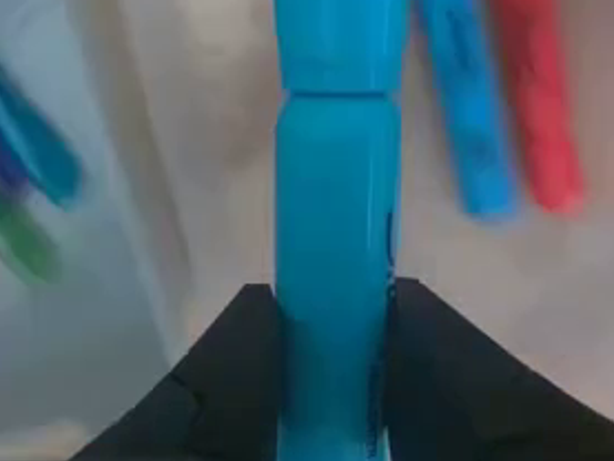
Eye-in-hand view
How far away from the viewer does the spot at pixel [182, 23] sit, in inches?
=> 9.4 inches
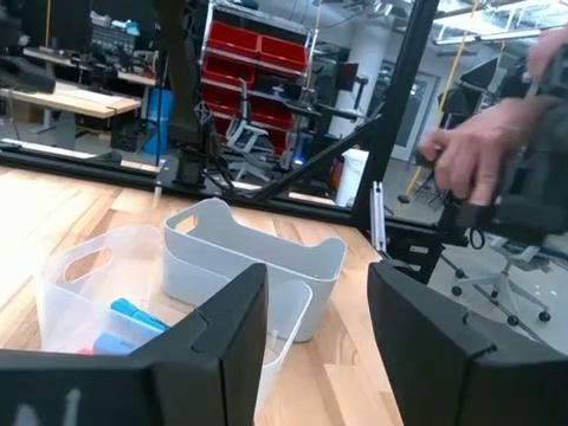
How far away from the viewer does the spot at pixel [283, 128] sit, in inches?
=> 148.8 inches
